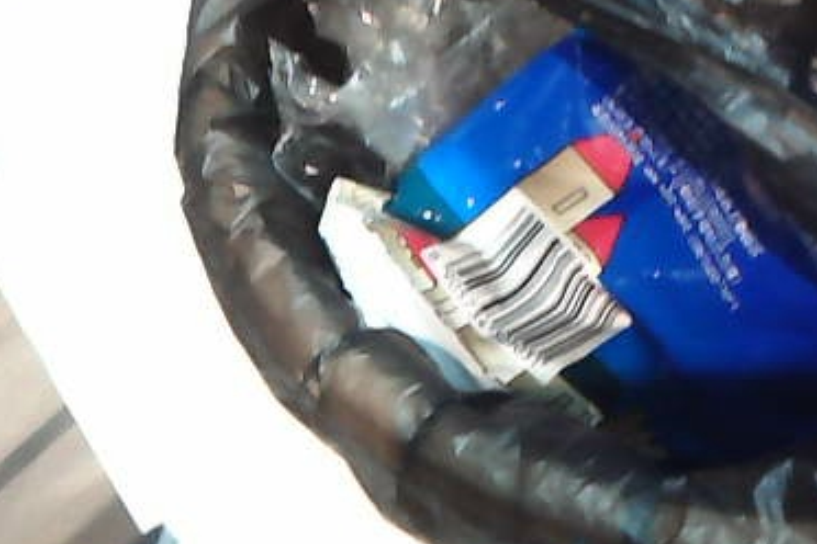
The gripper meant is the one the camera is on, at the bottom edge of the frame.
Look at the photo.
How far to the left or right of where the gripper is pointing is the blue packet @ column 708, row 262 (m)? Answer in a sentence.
The off-center distance of the blue packet @ column 708, row 262 from the gripper centerline is 0.052 m right.
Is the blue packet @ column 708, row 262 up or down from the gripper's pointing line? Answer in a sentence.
For pointing at the blue packet @ column 708, row 262, the required vertical shift in the gripper frame is down.
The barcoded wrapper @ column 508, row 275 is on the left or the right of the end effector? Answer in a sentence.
With the gripper as reference, the barcoded wrapper @ column 508, row 275 sits to the right.
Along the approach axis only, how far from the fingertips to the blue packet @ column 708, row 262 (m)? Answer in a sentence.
The forward offset of the blue packet @ column 708, row 262 from the gripper's fingertips along the approach axis is 0.080 m.
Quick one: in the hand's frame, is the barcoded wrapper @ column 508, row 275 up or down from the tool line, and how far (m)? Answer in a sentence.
In the end effector's frame, the vertical correction needed to align with the barcoded wrapper @ column 508, row 275 is 0.036 m down.
